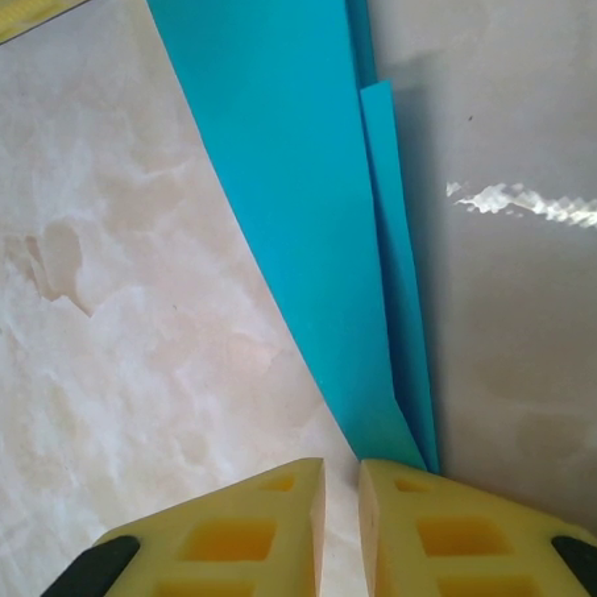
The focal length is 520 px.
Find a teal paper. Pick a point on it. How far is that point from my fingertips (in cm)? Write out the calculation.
Where the fingertips would meet: at (349, 481), depth ≈ 9.3 cm
Teal paper: at (411, 376), depth ≈ 8.3 cm
Ahead = object depth - fingertip depth = 8.3 - 9.3 = -1.0 cm
Right of the fingertips ≈ 1.0 cm
Down from the fingertips ≈ -2.1 cm
Distance = sqrt(ahead^2 + right^2 + down^2) = sqrt((-1.0)^2 + 1.0^2 + (-2.1)^2) = 2.5 cm
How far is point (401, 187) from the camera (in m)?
0.08
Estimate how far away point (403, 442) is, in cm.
8.5
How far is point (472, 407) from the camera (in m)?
0.08
